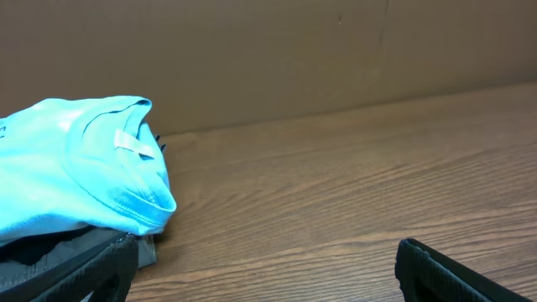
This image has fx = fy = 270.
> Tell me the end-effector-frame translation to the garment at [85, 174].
left 0.175 metres; down 0.061 metres; forward 0.150 metres
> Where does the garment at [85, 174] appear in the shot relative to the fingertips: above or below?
above
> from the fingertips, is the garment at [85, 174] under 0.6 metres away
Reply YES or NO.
YES
